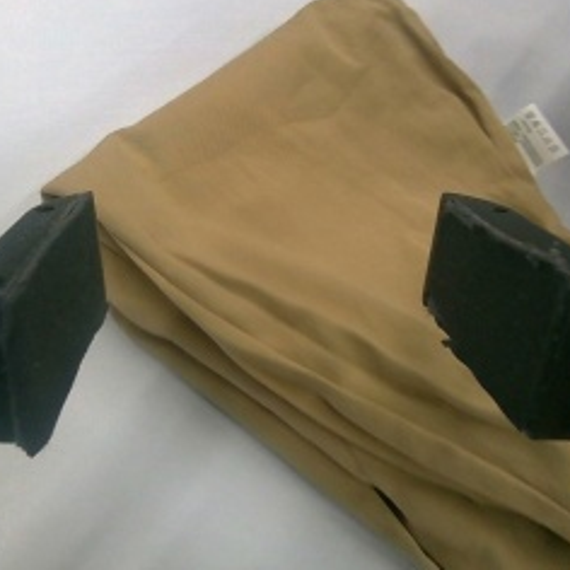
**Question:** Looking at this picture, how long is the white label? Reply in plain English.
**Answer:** I'd put the white label at 27 millimeters.

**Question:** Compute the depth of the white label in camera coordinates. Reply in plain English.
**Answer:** Close to 214 millimeters.

